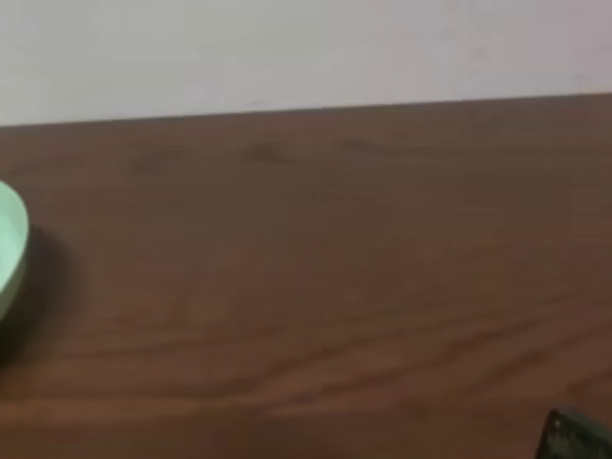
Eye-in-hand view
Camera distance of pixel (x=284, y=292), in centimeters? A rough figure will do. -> 41 cm
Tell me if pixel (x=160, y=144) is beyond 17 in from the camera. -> yes
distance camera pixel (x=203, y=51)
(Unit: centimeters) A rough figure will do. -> 58 cm
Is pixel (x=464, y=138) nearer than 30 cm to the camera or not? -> no
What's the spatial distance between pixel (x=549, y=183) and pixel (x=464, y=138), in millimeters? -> 85 mm
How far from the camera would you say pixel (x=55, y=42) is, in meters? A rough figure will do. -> 0.55 m
